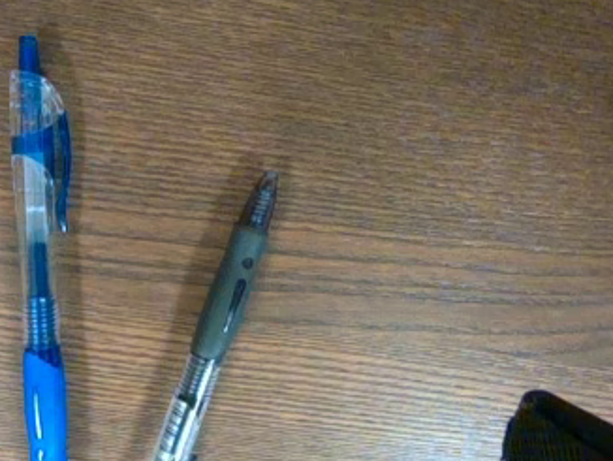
1. In your own frame, how far and which ways do you need to move to touch the blue pen?
left: 4.9 cm, then up: 1.1 cm, then forward: 8.7 cm
